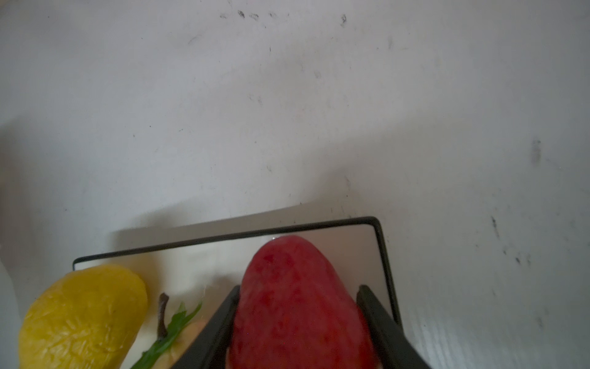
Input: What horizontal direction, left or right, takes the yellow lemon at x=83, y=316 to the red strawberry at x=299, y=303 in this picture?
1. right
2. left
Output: 1
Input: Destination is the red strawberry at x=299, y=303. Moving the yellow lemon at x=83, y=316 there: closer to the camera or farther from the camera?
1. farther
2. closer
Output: 2
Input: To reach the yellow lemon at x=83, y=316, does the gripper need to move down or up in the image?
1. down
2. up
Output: 1
